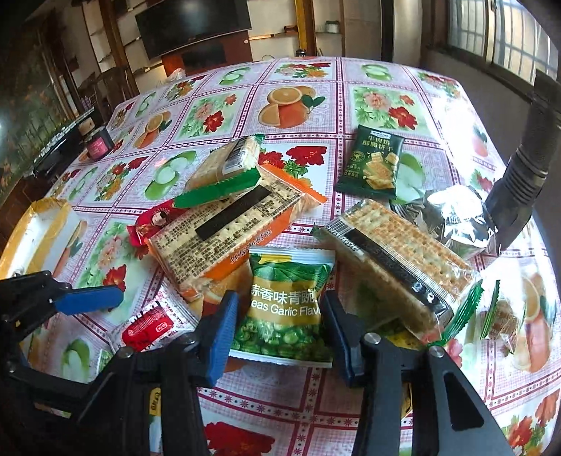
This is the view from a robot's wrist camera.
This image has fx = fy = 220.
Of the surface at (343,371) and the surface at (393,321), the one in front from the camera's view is the surface at (343,371).
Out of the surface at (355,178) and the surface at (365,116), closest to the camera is the surface at (355,178).
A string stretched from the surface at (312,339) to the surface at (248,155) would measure 12.7 cm.
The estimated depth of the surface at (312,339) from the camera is 9.7 cm.
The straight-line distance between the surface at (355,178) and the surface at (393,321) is 12.1 cm.
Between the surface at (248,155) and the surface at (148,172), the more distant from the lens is the surface at (148,172).
